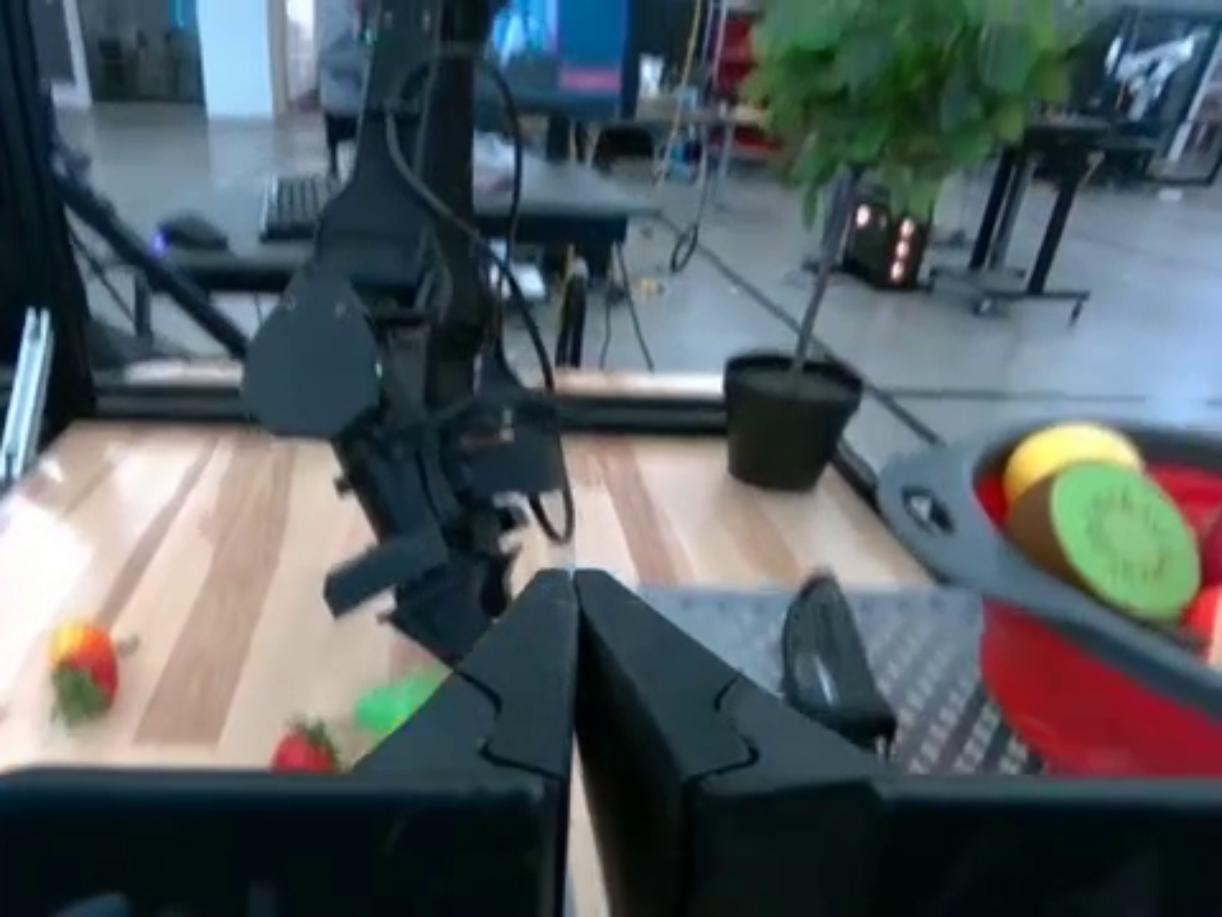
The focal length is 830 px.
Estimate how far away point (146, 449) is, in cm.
74.6
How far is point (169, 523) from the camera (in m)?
0.64
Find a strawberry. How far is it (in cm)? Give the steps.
Position in the image: (82, 658)
Opposite edges: (85, 622), (85, 719)
Span in pixels = 719 − 622 = 97 px
Physical span ≈ 5.4 cm
Distance from the camera = focal length × physical span ÷ span in pixels = 830 × 5.4 ÷ 97 = 46.2 cm
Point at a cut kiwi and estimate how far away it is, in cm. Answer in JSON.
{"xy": [1095, 523], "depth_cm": 24.0}
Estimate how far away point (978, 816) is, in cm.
3.5
